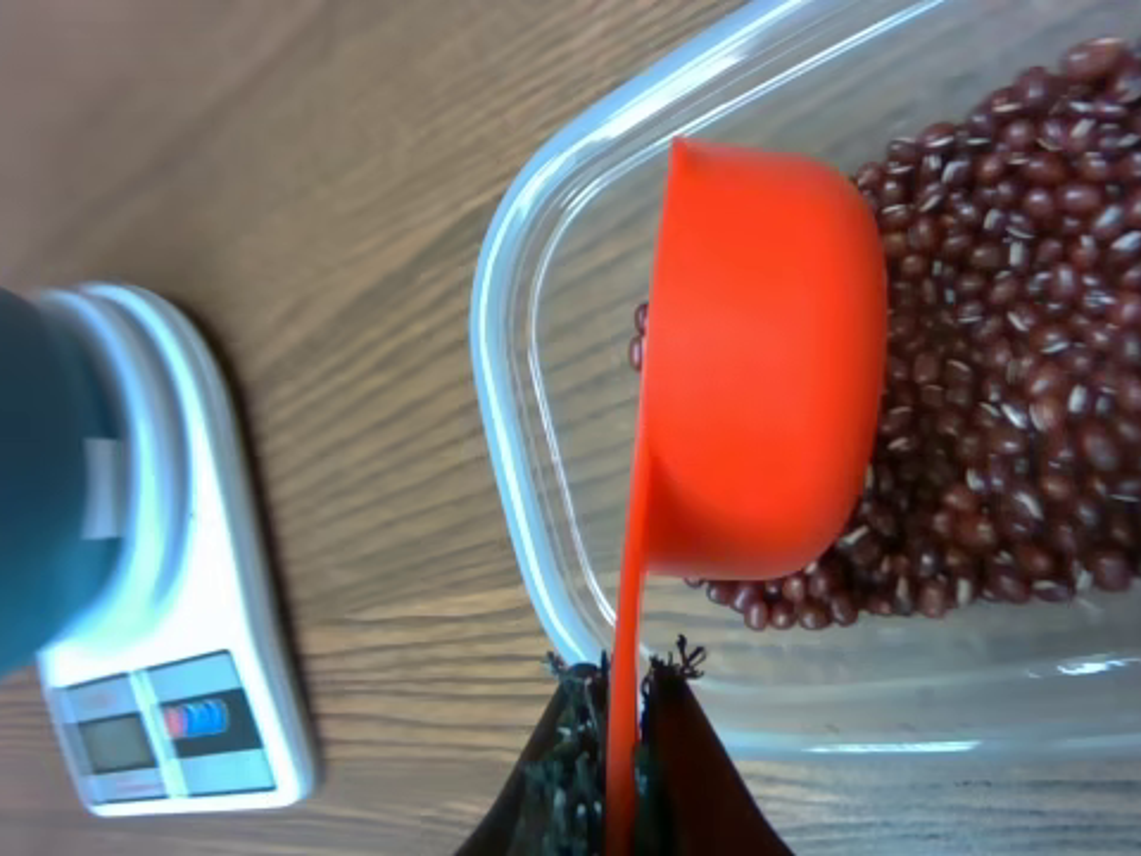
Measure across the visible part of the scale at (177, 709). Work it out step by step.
Real size ≈ 21.1 cm
Edge pixels: (77, 291), (200, 812)
Size in pixels = √((200 − 77)² + (812 − 291)²) = 535 px
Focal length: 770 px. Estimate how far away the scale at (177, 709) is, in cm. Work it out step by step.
Depth = focal length × real size ÷ size in pixels = 770 × 21.1 ÷ 535 = 30.4 cm
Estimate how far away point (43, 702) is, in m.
0.399
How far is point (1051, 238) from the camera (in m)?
0.147
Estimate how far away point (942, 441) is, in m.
0.153
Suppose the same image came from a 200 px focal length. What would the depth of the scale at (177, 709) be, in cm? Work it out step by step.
Depth = focal length × real size ÷ size in pixels = 200 × 21.1 ÷ 535 = 7.9 cm
